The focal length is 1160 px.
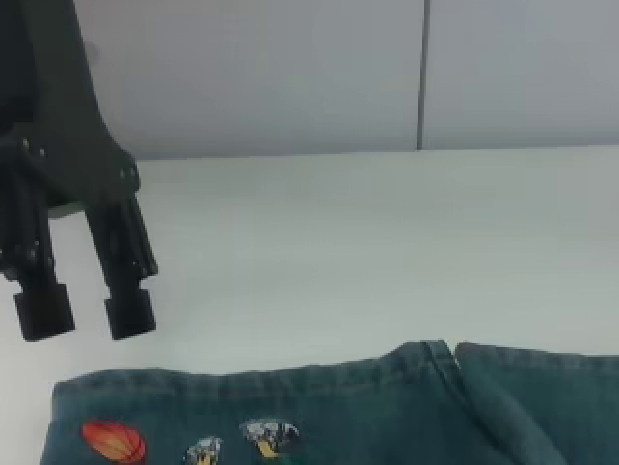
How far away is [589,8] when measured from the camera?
841mm

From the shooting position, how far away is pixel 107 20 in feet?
2.636

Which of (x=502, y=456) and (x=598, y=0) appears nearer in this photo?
(x=502, y=456)

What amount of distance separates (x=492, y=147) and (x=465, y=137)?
2.2 cm

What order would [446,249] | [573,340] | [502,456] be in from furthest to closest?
[446,249], [573,340], [502,456]

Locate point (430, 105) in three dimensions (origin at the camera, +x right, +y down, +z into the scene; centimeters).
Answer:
(8.9, -9.3, 85.7)

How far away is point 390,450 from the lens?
0.493 m

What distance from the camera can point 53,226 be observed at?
72.3 centimetres

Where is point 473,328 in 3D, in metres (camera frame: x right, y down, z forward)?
(0.084, 0.050, 0.596)

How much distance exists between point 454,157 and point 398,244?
0.547 ft

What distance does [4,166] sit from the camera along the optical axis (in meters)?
0.445

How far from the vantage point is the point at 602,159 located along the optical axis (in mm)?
841

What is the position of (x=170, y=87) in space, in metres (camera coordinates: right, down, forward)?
(-0.097, -0.101, 0.829)

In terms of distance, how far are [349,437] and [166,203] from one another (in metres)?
0.298

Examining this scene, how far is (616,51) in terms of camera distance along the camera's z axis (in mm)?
857

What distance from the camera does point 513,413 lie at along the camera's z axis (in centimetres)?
50.0

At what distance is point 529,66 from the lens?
85.4 centimetres

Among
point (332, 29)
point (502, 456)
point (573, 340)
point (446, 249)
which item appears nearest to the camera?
point (502, 456)

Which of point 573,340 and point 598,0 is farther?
point 598,0

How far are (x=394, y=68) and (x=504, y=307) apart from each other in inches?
10.90

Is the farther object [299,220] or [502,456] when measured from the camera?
[299,220]

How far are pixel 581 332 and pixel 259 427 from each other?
18.3 cm

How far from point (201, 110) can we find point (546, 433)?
42.1 centimetres
